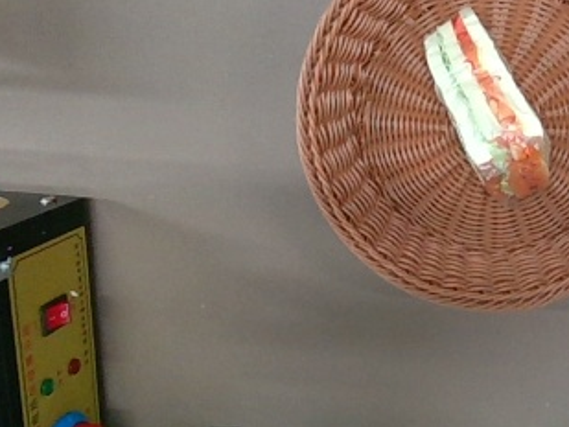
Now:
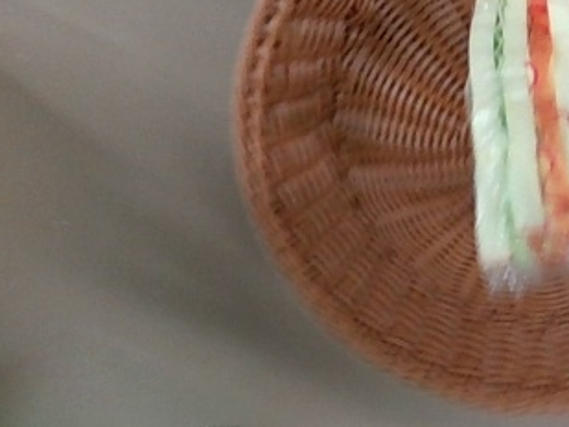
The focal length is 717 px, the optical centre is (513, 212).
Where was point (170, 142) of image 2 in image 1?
[260, 218]
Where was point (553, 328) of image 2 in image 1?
[554, 243]
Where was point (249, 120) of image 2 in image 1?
[313, 164]
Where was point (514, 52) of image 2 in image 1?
[456, 58]
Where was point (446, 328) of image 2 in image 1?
[483, 268]
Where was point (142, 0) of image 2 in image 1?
[219, 129]
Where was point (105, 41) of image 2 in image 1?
[202, 165]
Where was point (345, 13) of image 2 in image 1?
[349, 83]
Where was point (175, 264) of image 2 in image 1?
[287, 306]
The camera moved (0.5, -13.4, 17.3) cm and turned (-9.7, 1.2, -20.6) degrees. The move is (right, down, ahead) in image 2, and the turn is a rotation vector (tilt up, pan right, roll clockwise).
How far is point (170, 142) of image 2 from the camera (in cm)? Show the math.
Same point in image 1: (260, 218)
Lens distortion: small
Without the rotation = (260, 218) rotated by (9.7, -1.2, 20.6) degrees = (274, 2)
Disparity in y = 2 - 142 = -140 px
Pixels from centre = 2 - 212 = -210 px
Depth = (focal length · move down - pixels from centre · move ahead) / disparity = (717 · (-13.4) - (-210) · 17.3) / (-140) = (-9607.8 - (-3633)) / (-140) = -5974.8 / (-140) = 42.7 cm
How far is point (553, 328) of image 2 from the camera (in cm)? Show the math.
Same point in image 1: (554, 243)
Lens distortion: small
Without the rotation = (554, 243) rotated by (9.7, -1.2, 20.6) degrees = (548, 134)
Disparity in y = 134 - 328 = -194 px
Pixels from centre = 134 - 212 = -78 px
Depth = (focal length · move down - pixels from centre · move ahead) / disparity = (717 · (-13.4) - (-78) · 17.3) / (-194) = (-9607.8 - (-1349.4)) / (-194) = -8258.4 / (-194) = 42.6 cm
